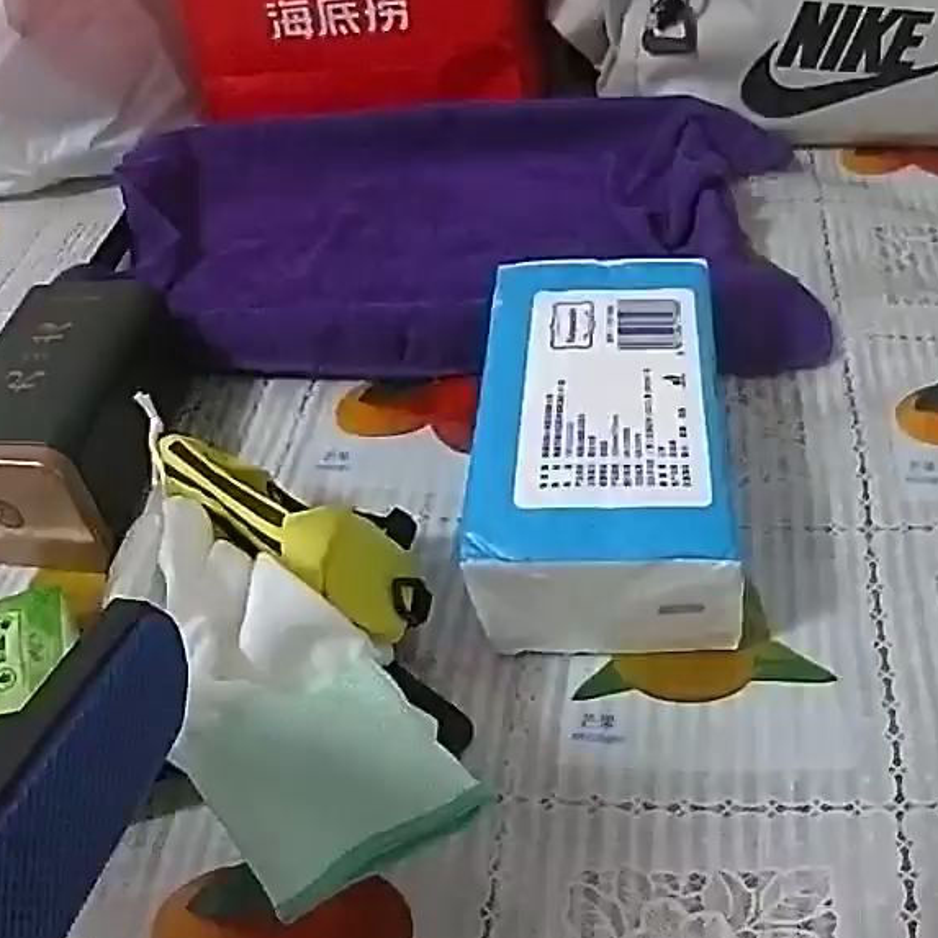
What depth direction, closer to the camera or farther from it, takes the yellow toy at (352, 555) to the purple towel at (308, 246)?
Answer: farther
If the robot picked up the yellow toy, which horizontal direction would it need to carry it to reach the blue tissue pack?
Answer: right
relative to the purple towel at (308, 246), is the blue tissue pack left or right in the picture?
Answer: right
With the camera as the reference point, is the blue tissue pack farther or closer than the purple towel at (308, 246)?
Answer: closer
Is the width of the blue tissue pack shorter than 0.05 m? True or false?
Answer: false
